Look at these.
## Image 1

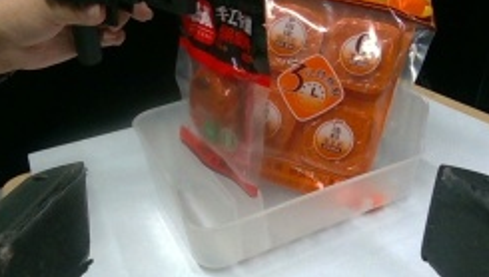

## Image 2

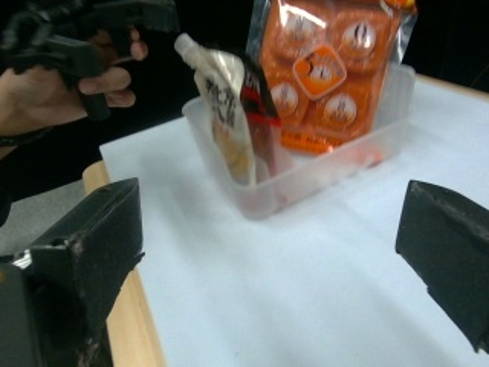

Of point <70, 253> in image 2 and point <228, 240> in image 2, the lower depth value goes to point <70, 253> in image 2.
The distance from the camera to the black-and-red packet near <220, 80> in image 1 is thirty-three centimetres.
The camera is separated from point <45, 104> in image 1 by one hundred twenty-three centimetres.
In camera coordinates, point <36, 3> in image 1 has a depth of thirty-four centimetres.
